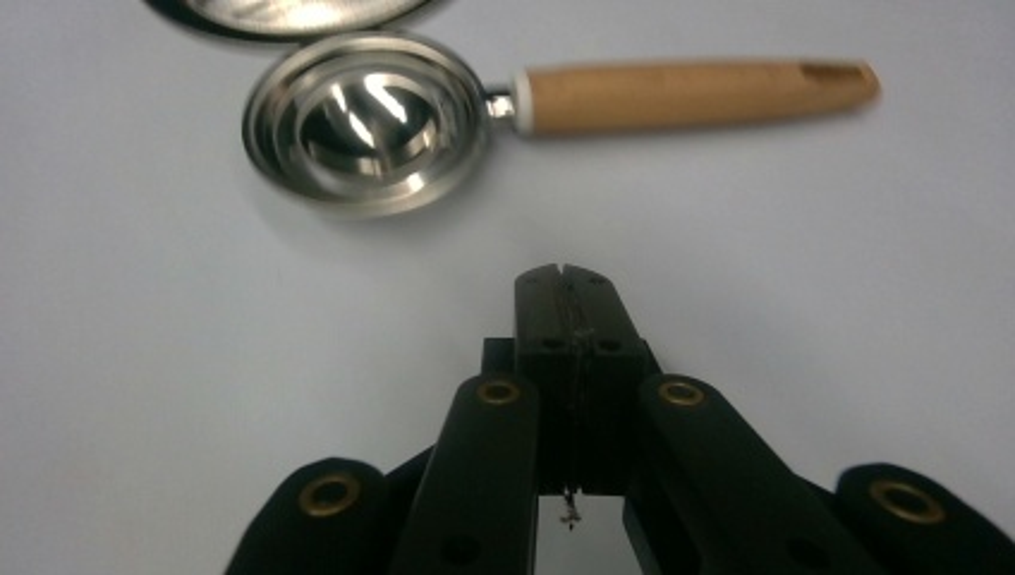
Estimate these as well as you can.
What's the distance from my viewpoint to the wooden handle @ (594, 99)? 15.6cm
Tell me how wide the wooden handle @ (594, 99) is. 1.9cm
